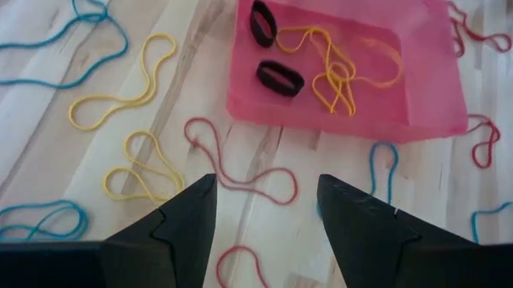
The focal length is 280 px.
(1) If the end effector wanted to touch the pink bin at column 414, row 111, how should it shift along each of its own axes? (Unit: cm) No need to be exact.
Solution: It's 21 centimetres to the right, 3 centimetres down and 24 centimetres forward in the gripper's frame.
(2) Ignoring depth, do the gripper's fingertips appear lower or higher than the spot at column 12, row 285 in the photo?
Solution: The gripper's fingertips are higher in the photo.
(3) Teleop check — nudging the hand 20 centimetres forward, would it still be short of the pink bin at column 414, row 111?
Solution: Yes
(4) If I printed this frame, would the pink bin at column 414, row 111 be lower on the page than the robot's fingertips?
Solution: No.
